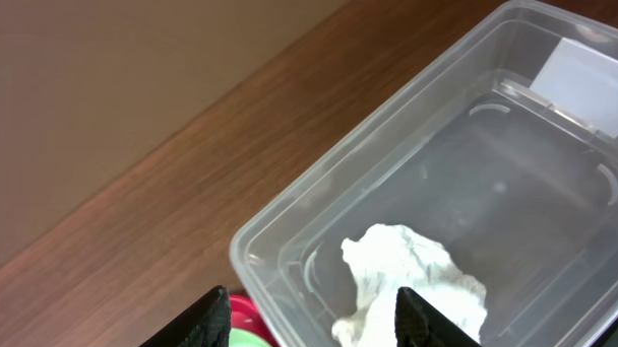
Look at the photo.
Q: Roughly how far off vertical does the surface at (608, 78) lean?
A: 5 degrees
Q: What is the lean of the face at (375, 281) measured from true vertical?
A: 69 degrees
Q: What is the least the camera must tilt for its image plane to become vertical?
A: 61 degrees
